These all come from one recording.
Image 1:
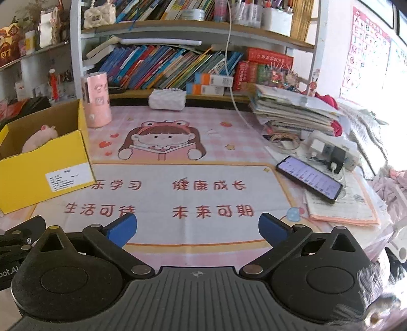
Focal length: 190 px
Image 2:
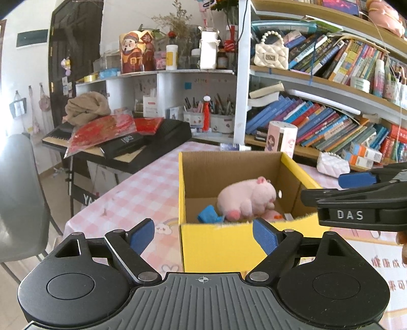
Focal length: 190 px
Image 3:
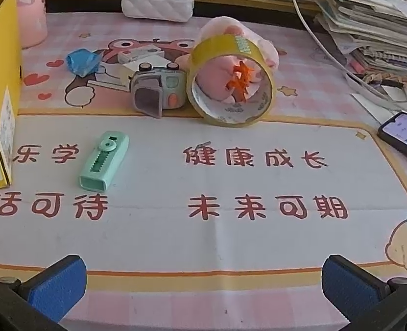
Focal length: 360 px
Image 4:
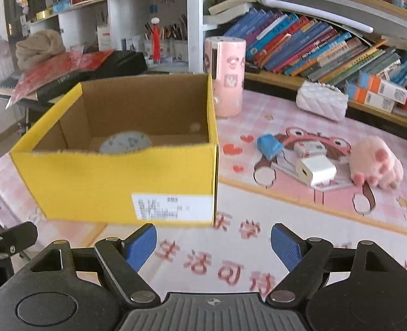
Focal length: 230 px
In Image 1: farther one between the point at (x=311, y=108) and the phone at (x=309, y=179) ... point at (x=311, y=108)
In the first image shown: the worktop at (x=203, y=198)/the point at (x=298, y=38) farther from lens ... point at (x=298, y=38)
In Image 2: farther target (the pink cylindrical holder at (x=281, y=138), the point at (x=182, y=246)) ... pink cylindrical holder at (x=281, y=138)
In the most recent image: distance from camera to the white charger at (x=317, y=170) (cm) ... 31.8
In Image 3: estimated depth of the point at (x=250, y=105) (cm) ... 38.3
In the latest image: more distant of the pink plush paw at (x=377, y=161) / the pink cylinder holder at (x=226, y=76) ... pink cylinder holder
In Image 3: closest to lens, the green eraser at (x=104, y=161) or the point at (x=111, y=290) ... point at (x=111, y=290)
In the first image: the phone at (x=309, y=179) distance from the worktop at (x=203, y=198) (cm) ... 23.4
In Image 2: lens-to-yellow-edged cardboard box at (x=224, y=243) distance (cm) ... 21.9
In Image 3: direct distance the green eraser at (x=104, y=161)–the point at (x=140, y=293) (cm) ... 11.6
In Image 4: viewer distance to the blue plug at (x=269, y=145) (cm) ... 38.0
